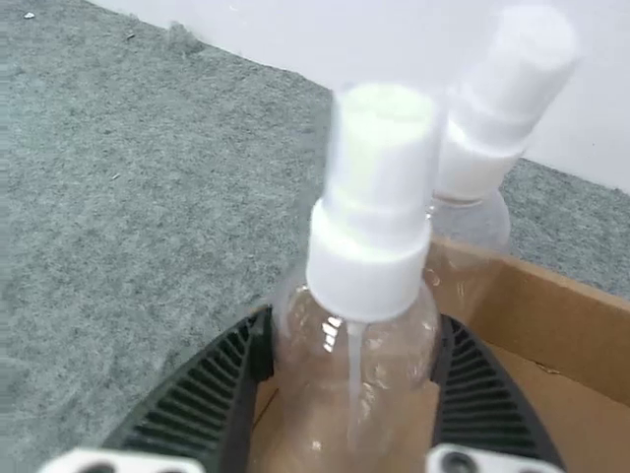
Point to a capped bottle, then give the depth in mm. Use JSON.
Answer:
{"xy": [366, 265], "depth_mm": 79}

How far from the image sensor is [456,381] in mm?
98

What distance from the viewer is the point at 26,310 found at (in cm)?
21.0

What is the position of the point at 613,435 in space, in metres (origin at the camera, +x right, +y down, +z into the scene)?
(0.120, 0.082, 0.184)

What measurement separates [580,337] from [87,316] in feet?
0.71

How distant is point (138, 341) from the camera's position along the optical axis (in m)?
0.20

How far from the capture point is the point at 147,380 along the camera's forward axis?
191 mm

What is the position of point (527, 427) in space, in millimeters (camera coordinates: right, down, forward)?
(38, 35, 83)

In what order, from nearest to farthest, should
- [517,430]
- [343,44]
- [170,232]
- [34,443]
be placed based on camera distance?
[517,430], [34,443], [170,232], [343,44]

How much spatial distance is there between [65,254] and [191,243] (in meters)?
0.06

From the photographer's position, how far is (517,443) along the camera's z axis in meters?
0.08

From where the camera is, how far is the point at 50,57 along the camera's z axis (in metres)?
0.37

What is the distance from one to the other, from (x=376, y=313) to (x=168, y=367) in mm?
138

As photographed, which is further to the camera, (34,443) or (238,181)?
(238,181)

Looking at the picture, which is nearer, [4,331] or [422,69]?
[4,331]

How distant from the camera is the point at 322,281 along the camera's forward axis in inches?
3.42

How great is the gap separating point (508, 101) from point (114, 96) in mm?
320

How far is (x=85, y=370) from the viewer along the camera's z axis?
0.19 metres
